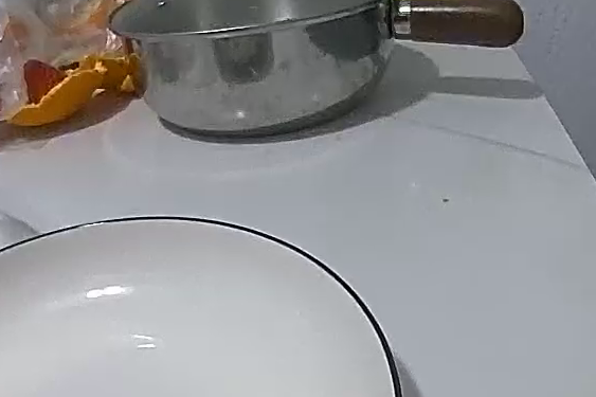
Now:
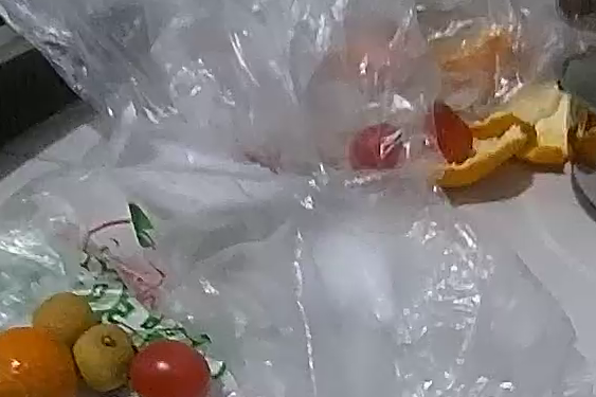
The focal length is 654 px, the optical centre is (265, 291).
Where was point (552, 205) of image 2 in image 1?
[132, 121]
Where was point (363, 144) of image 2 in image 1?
out of view
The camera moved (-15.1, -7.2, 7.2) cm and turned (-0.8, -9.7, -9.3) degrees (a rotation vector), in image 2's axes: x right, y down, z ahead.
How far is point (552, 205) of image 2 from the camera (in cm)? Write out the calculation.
In image 1: (132, 121)
Lens distortion: too large to triangulate
Depth: about 32.4 cm
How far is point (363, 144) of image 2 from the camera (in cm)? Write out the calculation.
In image 1: out of view, so can't triangulate
Depth: about 32.6 cm
